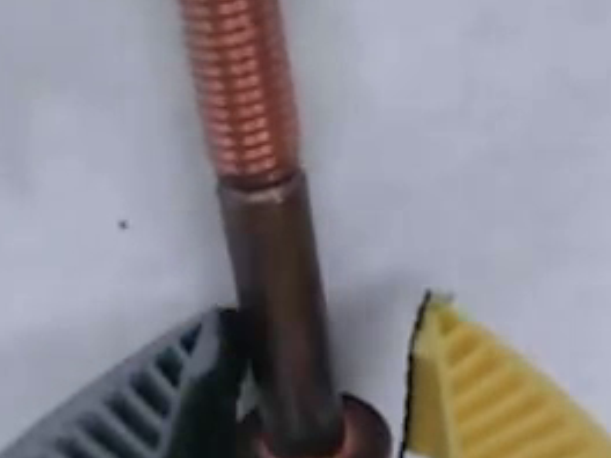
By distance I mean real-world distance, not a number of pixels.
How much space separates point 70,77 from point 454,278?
0.182 ft

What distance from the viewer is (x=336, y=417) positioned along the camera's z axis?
13.2 cm

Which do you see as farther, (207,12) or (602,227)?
(602,227)

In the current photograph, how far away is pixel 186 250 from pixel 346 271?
2.1 cm

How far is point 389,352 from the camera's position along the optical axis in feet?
0.47

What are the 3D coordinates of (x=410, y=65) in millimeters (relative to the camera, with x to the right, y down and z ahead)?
(12, -19, 119)

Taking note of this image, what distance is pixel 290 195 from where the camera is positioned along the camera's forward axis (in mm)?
121

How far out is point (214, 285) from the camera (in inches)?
5.10

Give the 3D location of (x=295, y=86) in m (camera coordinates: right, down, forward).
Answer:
(-0.001, -0.016, 0.118)

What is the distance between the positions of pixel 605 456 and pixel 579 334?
4.2 cm

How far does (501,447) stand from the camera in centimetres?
10.6

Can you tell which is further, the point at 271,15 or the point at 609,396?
the point at 609,396

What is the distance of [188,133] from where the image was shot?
11.9 centimetres

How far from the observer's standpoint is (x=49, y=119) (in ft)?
0.38

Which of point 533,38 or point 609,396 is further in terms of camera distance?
point 609,396

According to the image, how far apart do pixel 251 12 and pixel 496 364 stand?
0.05 metres

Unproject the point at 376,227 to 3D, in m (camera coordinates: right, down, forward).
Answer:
(0.009, 0.000, 0.130)

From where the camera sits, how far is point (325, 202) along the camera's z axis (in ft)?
0.42

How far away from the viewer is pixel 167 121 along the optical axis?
0.12m

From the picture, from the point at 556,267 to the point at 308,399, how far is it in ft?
0.12
